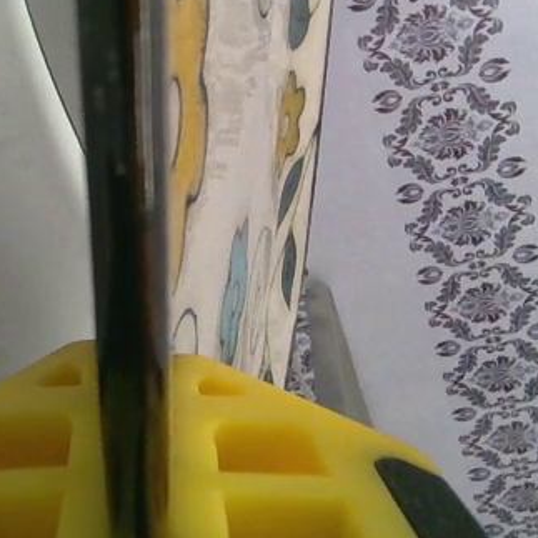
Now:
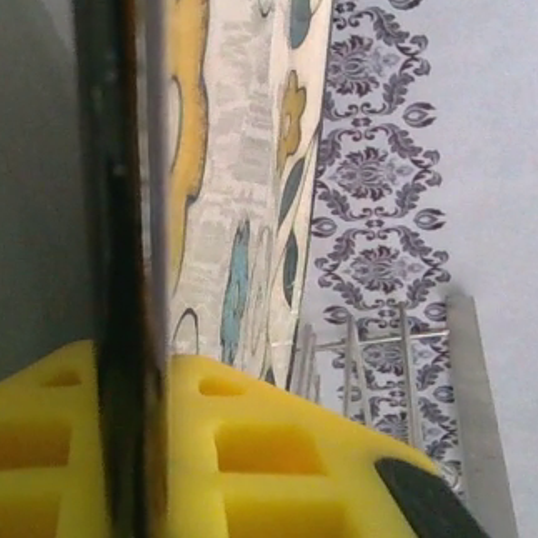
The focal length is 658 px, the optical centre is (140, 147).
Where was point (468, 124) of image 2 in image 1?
hidden
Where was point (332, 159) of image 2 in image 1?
hidden
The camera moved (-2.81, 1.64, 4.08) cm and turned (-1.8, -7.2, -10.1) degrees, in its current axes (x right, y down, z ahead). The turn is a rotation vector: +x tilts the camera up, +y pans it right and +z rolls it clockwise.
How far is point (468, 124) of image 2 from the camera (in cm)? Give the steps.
Match in image 1: hidden, so can't triangulate
Depth by eye ≈ 31.8 cm
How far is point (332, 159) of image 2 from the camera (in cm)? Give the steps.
Match in image 1: hidden, so can't triangulate
Depth by eye ≈ 34.7 cm
